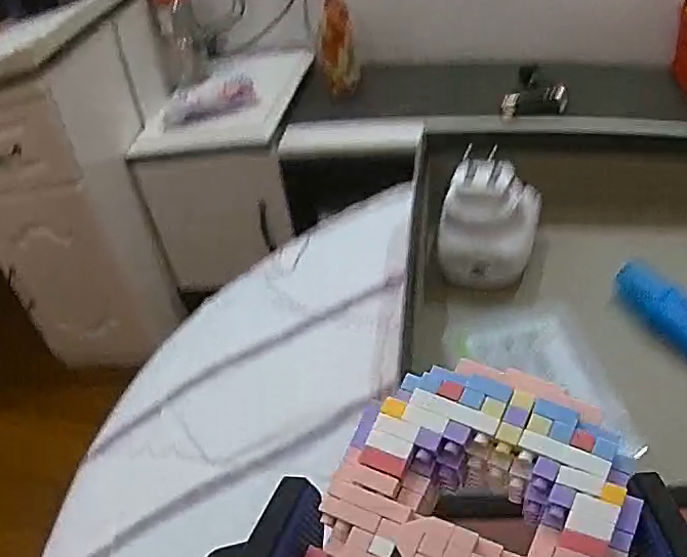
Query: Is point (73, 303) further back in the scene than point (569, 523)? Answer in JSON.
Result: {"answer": true}
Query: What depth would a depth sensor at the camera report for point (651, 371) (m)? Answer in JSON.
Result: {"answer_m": 0.27}
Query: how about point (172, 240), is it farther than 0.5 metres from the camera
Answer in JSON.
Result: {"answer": true}
